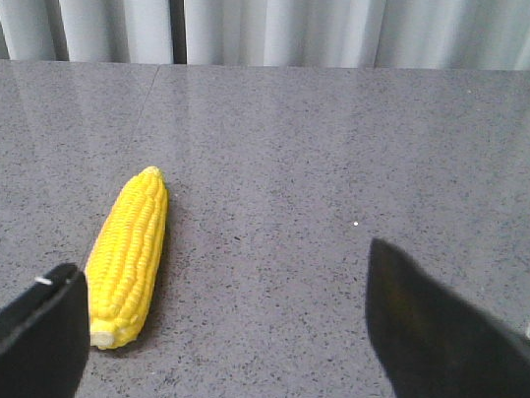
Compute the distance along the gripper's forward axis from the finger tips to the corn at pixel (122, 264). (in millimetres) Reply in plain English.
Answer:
Depth-wise, along the approach, the corn at pixel (122, 264) lies in front of the fingers by 181 mm.
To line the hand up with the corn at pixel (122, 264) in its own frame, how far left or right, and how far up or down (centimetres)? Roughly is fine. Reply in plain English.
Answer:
To line the gripper up with the corn at pixel (122, 264) in its own frame, it should move 7 cm to the left and 11 cm down.
